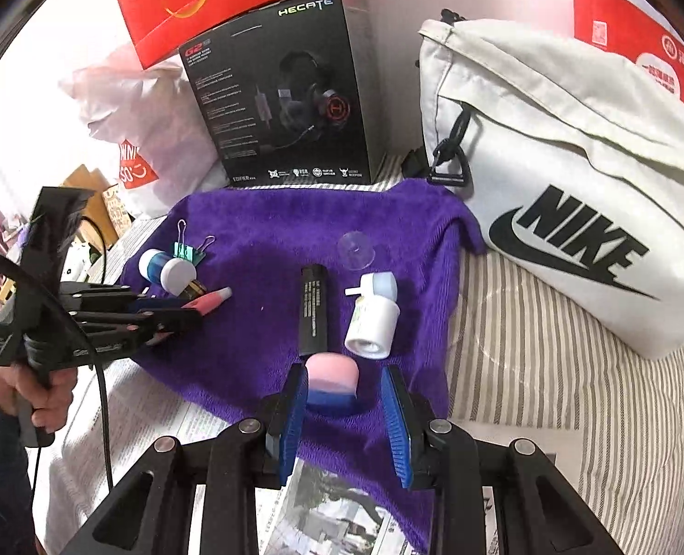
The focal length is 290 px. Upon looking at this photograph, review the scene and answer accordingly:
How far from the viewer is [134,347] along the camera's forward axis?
0.457ft

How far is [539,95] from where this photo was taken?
0.130m

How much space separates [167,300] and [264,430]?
0.190 meters

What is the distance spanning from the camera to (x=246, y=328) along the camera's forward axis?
0.214m

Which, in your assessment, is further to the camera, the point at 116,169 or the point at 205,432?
the point at 116,169

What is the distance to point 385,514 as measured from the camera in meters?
0.116

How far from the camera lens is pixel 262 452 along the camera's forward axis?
0.065m

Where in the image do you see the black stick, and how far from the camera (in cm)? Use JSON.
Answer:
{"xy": [313, 309], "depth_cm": 19.9}

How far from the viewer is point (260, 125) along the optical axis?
298 mm

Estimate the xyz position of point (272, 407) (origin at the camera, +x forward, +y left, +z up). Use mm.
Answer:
(84, 23, -42)

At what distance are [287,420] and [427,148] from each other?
23.4cm

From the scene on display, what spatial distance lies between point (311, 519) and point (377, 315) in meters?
0.133

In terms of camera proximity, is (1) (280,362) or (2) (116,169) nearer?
(1) (280,362)

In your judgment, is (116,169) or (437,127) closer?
(437,127)

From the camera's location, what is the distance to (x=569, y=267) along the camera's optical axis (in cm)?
15.4

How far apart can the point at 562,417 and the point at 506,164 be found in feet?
0.565

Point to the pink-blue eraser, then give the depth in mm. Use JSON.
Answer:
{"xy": [332, 385], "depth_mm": 153}

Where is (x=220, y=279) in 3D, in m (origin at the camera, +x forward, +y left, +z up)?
(0.257, 0.117, -0.001)

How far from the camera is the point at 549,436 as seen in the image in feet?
0.382
